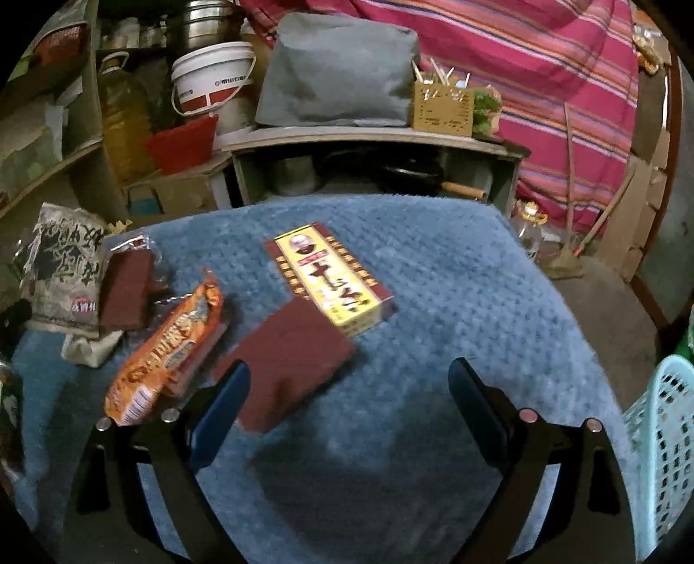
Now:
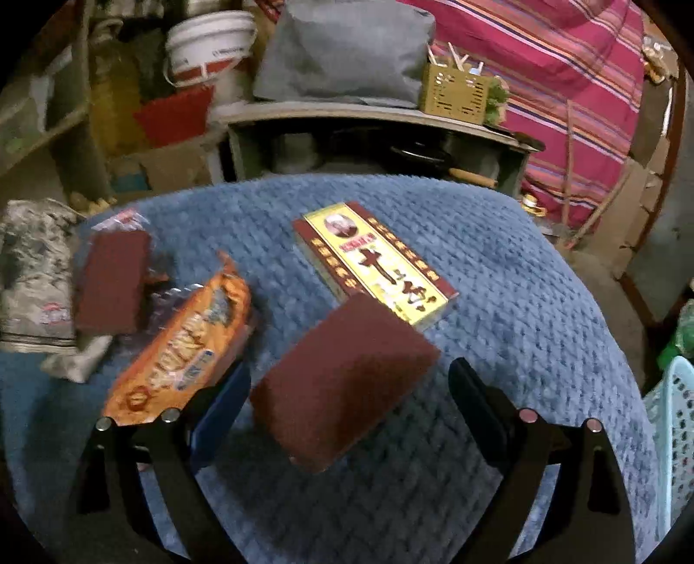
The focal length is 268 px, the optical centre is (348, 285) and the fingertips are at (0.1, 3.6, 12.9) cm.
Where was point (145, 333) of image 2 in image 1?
[148, 330]
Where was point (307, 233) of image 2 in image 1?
[274, 251]
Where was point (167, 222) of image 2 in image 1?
[170, 244]
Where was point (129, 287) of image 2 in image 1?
[137, 294]
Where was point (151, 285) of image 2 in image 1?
[154, 293]
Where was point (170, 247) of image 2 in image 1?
[171, 265]
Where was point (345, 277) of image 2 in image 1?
[295, 286]
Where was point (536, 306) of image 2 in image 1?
[484, 308]
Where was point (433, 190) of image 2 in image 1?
[402, 206]
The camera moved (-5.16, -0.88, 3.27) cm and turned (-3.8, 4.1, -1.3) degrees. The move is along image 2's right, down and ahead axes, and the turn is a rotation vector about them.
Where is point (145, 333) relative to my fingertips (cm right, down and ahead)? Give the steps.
Same point in image 1: (148, 330)
Lens distortion: too large to triangulate
Depth by eye ≈ 14.1 cm
Right of the camera ≈ -13.7 cm
Down from the camera ≈ 3.3 cm
From the fingertips = (right, down, depth) - fingertips = (-13.7, 3.3, 14.1) - (0.1, 3.6, 12.9) = (-13.8, -0.3, 1.2) cm
Is that point where the fingertips would close? no
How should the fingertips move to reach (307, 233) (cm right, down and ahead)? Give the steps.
Same point in image 1: (274, 251)
Lens distortion: small
Without the rotation = (274, 251) rotated by (3.8, -4.1, 1.3) degrees = (253, 230)
Disparity in x = 253 - 307 = -54 px
Pixels from centre = 253 - 348 = -95 px
Depth = (focal length * move right - pixels from centre * move ahead) / disparity = (268 * (-5.16) - (-95) * 3.27) / (-54) = (-1382.88 - (-310.65)) / (-54) = -1072.23 / (-54) = 19.9 cm
Right of the camera = (x - centre x) * depth / focal length = (307 - 348) * 19.9 / 268 = -3.0 cm
Down from the camera = (y - centre y) * depth / focal length = (233 - 285) * 19.9 / 268 = -3.9 cm
From the fingertips = (right, down, depth) - fingertips = (-3.0, -3.9, 19.9) - (0.1, 3.6, 12.9) = (-3.1, -7.5, 7.0) cm
Is that point where the fingertips would close? no
